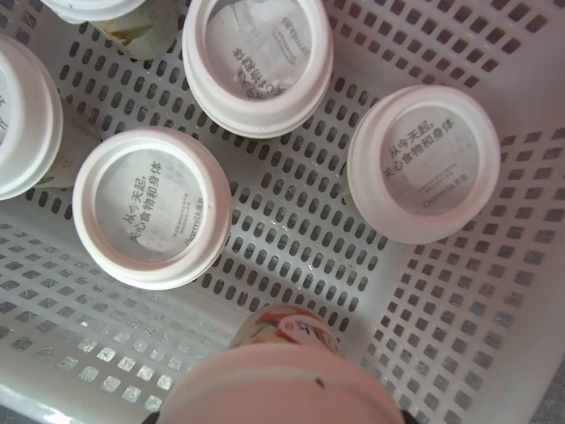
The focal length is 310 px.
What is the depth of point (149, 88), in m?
0.215
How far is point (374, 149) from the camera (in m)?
0.142
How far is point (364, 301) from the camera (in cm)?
23.1
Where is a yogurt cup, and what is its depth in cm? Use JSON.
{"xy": [152, 194], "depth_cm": 15.1}
